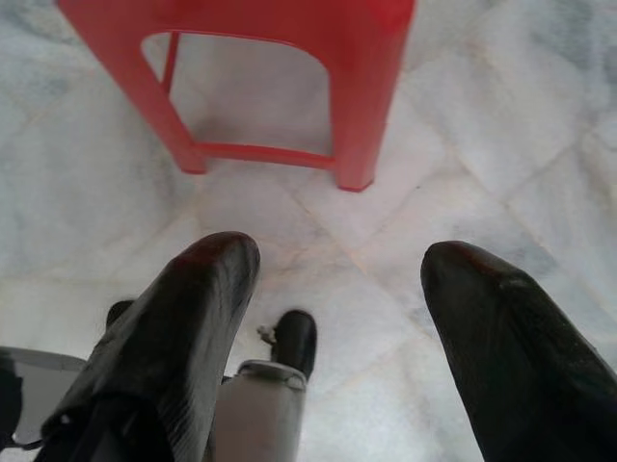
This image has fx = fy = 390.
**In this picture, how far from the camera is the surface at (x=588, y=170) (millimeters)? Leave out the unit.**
658

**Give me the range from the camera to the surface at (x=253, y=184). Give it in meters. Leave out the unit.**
0.660

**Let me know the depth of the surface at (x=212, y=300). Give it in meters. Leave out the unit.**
0.069

